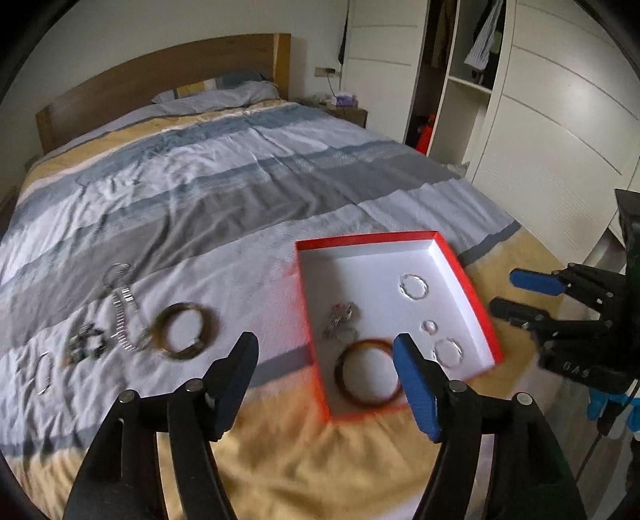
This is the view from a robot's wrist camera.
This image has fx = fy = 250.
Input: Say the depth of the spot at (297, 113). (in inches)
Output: 36 inches
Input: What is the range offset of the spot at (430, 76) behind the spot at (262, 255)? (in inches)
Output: 29 inches
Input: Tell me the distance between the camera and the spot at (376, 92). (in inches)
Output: 54 inches
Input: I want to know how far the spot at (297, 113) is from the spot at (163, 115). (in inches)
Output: 29 inches
